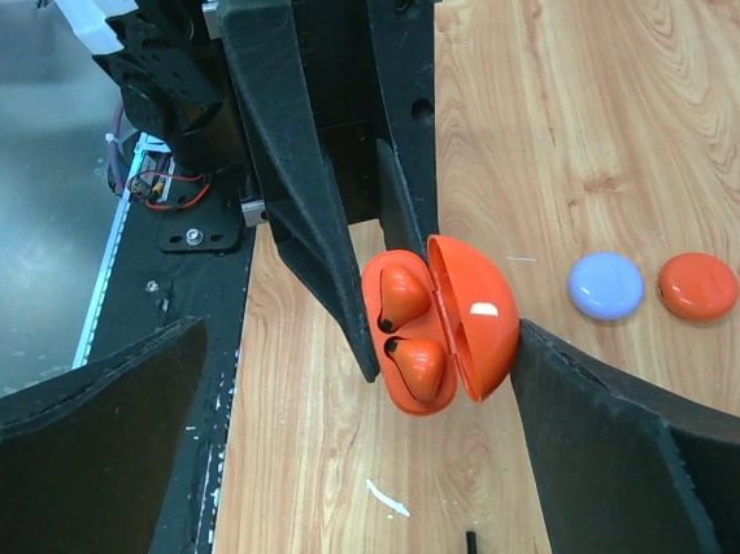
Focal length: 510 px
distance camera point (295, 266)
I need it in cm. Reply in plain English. The camera is separated from point (295, 266) by 20.3 cm.
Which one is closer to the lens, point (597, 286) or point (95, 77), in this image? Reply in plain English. In the comparison between point (597, 286) and point (95, 77), the closer to the camera is point (597, 286).
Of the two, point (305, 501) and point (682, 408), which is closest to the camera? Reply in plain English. Comparing point (305, 501) with point (682, 408), the nearer to the camera is point (682, 408).
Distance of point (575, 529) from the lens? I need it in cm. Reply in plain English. The image puts point (575, 529) at a depth of 10.2 cm.
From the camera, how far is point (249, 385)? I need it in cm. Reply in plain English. The estimated depth of point (249, 385) from the camera is 36.4 cm.
